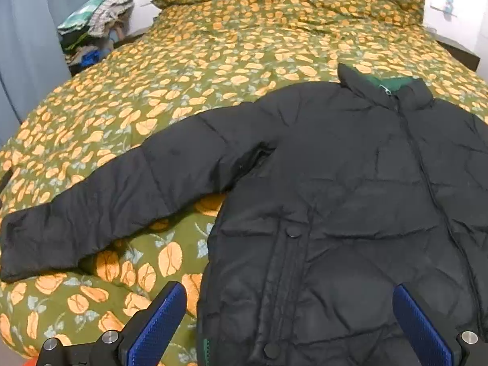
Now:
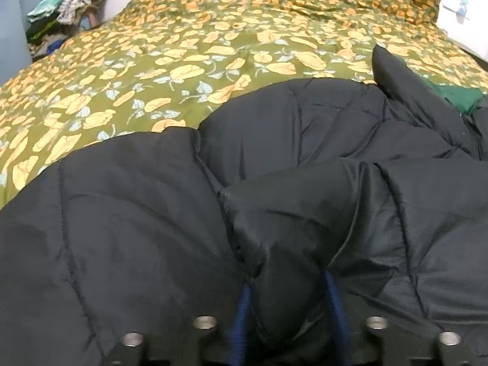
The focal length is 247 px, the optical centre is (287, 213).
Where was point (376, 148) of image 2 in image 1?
[329, 107]
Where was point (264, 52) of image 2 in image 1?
[281, 67]
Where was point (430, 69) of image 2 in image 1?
[392, 67]
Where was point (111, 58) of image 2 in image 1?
[175, 68]
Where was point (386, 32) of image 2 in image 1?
[369, 40]
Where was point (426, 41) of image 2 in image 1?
[405, 43]
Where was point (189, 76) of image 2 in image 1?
[242, 82]
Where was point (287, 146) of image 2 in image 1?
[294, 107]
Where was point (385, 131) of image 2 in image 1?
[335, 101]
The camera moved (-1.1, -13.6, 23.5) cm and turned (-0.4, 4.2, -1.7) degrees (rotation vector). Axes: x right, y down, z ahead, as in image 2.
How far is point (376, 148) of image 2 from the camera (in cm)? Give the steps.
Same point in image 1: (329, 107)
Lens distortion: too large to triangulate
Depth by eye: about 15.2 cm
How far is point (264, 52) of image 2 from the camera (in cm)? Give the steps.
Same point in image 1: (281, 67)
Lens distortion: too large to triangulate
Depth by eye: about 29.6 cm
